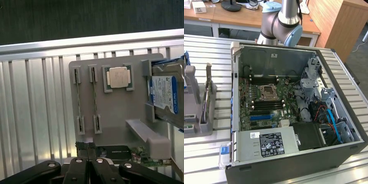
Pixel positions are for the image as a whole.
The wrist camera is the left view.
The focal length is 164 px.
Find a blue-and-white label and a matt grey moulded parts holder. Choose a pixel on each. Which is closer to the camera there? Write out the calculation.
Blue-and-white label: pixel (169, 97), depth: about 26.4 cm
Matt grey moulded parts holder: pixel (111, 113), depth: about 36.4 cm
Comparison: 26.4 < 36.4
Answer: blue-and-white label
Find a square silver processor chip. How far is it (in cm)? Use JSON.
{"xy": [118, 77], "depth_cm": 34.7}
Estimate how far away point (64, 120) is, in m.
0.379
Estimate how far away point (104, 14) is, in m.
1.183
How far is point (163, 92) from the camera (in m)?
0.281
